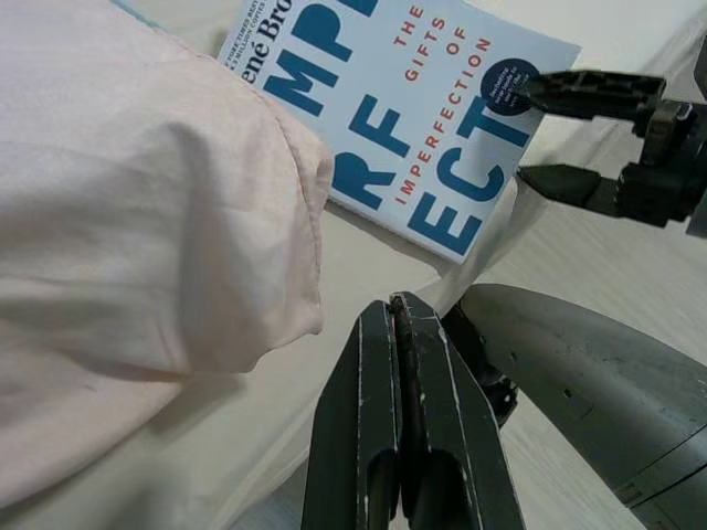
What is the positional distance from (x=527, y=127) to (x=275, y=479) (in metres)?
0.245

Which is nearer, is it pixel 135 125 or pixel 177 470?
pixel 135 125

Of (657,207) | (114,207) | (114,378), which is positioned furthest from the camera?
(657,207)

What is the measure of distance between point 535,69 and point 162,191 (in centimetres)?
23.3

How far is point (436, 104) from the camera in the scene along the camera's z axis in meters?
0.279

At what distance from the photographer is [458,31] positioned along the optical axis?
277 mm

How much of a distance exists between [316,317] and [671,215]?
206mm

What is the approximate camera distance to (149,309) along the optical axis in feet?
0.512

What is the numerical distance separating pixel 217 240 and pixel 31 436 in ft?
0.337

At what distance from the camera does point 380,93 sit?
279 mm

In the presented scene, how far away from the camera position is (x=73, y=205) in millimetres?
126

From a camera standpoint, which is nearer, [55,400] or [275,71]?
[55,400]

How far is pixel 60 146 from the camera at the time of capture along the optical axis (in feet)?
0.405

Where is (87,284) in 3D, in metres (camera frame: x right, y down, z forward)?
(-0.082, 0.006, 0.138)

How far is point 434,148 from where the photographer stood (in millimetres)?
280

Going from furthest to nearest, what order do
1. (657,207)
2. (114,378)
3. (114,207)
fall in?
(657,207) > (114,378) > (114,207)

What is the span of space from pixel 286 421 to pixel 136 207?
131 millimetres

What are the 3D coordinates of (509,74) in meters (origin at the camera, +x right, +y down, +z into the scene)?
(0.094, -0.116, 0.274)

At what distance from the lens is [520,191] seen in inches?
12.32

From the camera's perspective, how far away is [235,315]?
6.37 inches

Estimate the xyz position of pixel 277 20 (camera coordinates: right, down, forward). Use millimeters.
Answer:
(-48, -151, 278)

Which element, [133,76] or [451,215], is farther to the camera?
[451,215]

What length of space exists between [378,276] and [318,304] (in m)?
0.085
